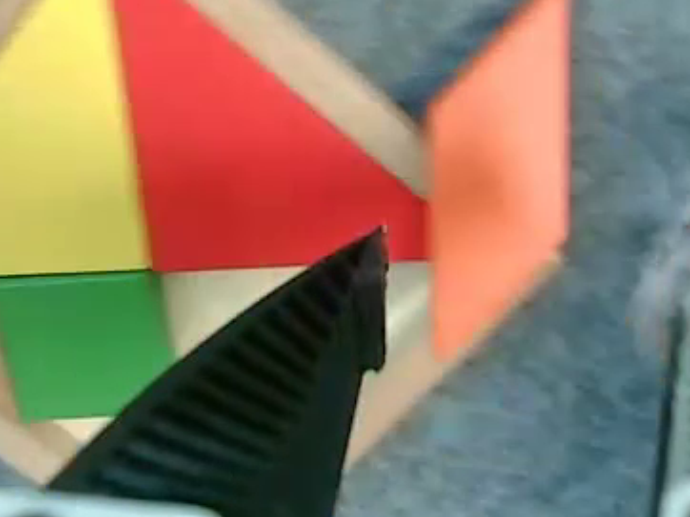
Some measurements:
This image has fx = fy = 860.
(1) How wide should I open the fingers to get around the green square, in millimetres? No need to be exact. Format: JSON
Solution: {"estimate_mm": 36}
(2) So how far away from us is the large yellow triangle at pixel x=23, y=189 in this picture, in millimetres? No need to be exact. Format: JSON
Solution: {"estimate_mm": 178}
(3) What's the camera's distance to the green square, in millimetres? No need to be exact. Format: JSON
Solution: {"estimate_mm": 186}
